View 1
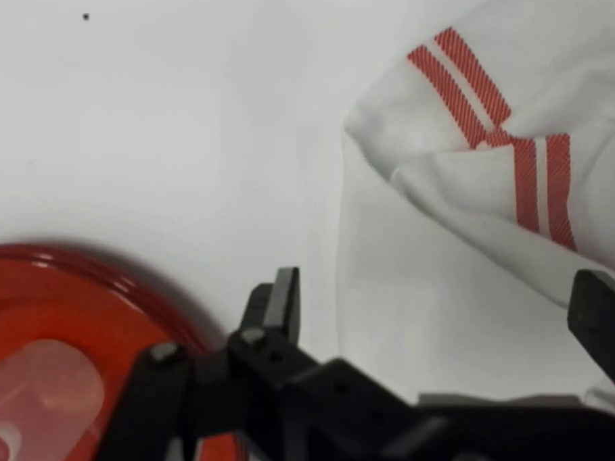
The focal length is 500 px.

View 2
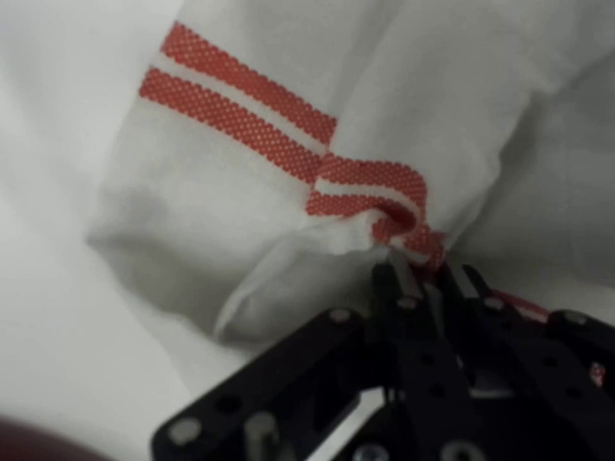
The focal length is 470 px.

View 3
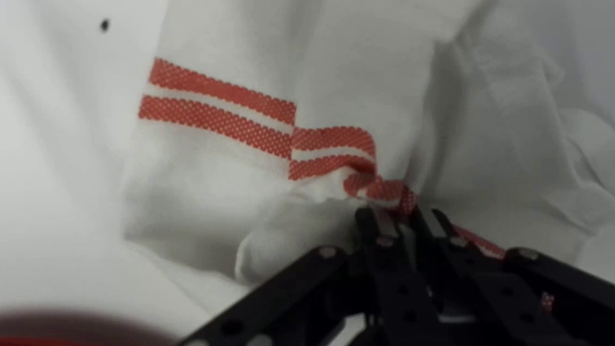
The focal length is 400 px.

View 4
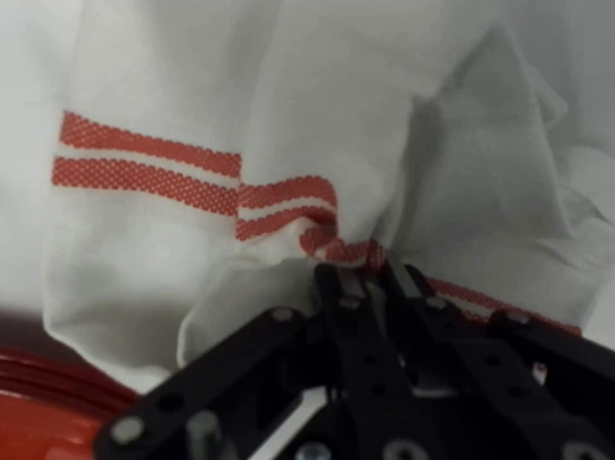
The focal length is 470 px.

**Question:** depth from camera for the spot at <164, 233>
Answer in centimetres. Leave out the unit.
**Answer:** 15.5

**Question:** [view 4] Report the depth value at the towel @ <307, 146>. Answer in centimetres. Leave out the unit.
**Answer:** 14.8

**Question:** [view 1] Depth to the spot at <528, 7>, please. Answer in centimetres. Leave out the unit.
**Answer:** 21.0

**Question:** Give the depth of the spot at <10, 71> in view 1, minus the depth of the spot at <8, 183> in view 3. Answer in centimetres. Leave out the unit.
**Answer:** 12.0

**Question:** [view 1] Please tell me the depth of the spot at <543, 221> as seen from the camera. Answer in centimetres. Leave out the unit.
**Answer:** 24.7

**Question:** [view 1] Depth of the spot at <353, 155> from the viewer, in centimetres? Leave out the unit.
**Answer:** 26.4

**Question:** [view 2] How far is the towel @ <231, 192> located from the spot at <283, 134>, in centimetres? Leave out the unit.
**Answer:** 2.5

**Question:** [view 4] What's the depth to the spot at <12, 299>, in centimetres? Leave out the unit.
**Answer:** 17.2

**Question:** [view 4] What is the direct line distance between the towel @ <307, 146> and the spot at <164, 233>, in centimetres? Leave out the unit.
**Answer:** 5.6

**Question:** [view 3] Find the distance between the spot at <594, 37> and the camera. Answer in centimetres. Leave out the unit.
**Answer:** 14.7

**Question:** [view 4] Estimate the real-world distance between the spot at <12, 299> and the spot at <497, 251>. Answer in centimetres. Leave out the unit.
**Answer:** 17.9

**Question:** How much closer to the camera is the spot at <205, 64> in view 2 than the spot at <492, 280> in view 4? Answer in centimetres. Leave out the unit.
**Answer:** 3.3

